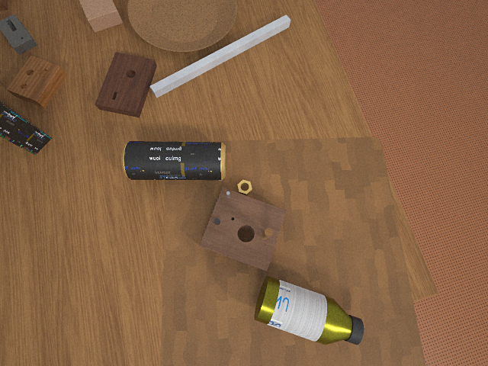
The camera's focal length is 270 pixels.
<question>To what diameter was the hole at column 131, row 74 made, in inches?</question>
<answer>~0.6 inches</answer>
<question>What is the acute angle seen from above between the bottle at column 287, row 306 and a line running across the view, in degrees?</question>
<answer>~18°</answer>
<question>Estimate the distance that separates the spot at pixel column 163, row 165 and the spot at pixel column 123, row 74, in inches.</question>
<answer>~7.2 inches</answer>
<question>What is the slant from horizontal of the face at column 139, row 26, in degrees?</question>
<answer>~28°</answer>
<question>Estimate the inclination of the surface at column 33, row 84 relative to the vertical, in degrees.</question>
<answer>~90°</answer>
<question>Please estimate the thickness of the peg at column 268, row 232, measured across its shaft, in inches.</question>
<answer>~0.4 inches</answer>
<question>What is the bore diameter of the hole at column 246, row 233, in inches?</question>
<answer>~0.9 inches</answer>
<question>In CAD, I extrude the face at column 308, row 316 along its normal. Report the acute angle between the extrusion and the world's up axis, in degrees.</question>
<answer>~0°</answer>
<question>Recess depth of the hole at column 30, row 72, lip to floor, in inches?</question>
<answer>~0.2 inches</answer>
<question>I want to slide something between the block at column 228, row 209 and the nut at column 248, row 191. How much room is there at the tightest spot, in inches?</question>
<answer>~0.2 inches</answer>
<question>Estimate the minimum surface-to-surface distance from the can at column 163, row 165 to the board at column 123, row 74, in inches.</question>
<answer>~2.2 inches</answer>
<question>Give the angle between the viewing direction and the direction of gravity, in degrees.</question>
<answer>~16°</answer>
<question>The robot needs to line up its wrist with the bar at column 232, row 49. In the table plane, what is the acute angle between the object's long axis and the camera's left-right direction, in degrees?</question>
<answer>~34°</answer>
